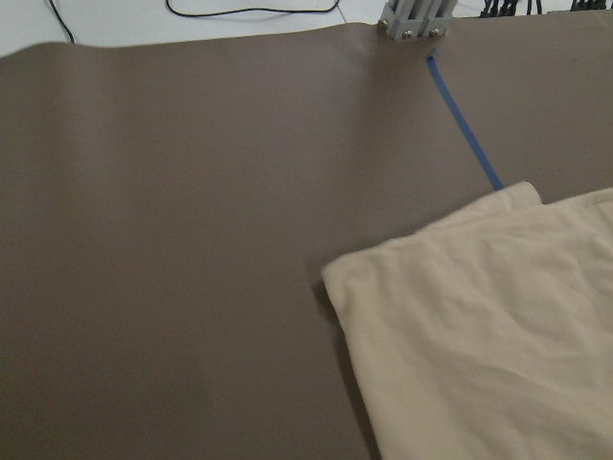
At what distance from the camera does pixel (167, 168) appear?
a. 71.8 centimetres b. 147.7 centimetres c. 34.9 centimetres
c. 34.9 centimetres
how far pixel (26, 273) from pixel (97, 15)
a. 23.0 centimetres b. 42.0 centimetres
b. 42.0 centimetres
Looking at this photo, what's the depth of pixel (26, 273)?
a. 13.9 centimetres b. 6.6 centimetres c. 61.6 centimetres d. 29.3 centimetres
d. 29.3 centimetres
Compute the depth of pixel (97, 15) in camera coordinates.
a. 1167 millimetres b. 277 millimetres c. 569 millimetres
c. 569 millimetres
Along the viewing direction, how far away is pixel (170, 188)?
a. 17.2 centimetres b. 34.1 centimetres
b. 34.1 centimetres
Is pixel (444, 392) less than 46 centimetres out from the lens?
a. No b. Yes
b. Yes
